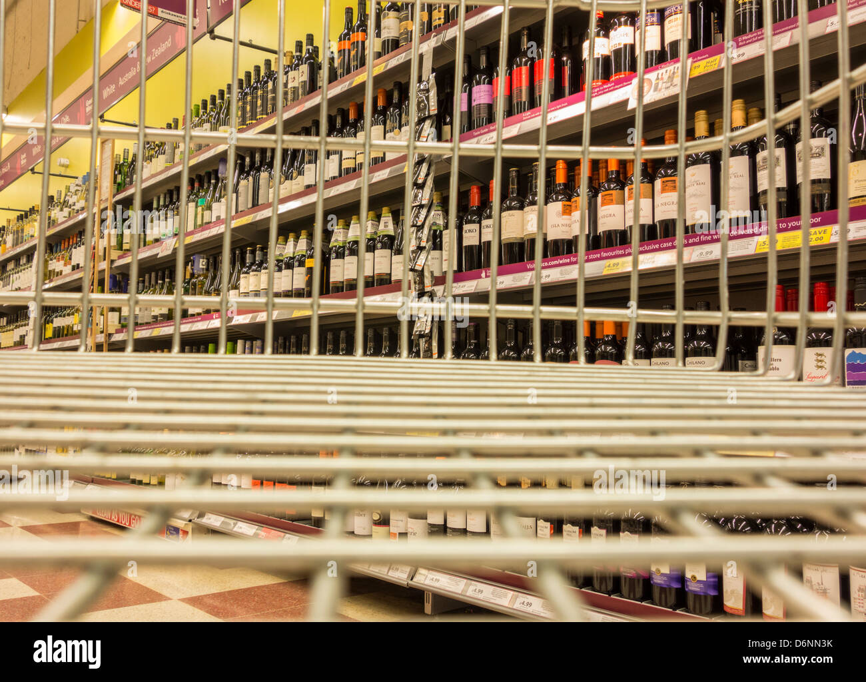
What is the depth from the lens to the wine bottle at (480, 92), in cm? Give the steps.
Edge pixels: (483, 46), (481, 127)
Physical span across the view ≈ 29.7 cm
Apparent span = √((483 − 481)² + (127 − 46)²) = 81 px
Focal length ≈ 680 px
Distance = focal length × physical span ÷ apparent span = 680 × 29.7 ÷ 81 = 249.3 cm
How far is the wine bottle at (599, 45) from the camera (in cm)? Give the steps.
Edge pixels: (597, 10), (595, 86)
Physical span across the view ≈ 25.5 cm
Apparent span = √((597 − 595)² + (86 − 10)²) = 76 px
Distance = focal length × physical span ÷ apparent span = 680 × 25.5 ÷ 76 = 228.2 cm
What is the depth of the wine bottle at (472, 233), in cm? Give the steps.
Edge pixels: (472, 185), (470, 271)
Physical span across the view ≈ 32.1 cm
Apparent span = √((472 − 470)² + (271 − 185)²) = 86 px
Distance = focal length × physical span ÷ apparent span = 680 × 32.1 ÷ 86 = 253.8 cm
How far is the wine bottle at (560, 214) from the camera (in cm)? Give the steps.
Edge pixels: (559, 160), (558, 256)
Physical span across the view ≈ 30.9 cm
Apparent span = √((559 − 558)² + (256 − 160)²) = 96 px
Distance = focal length × physical span ÷ apparent span = 680 × 30.9 ÷ 96 = 218.9 cm
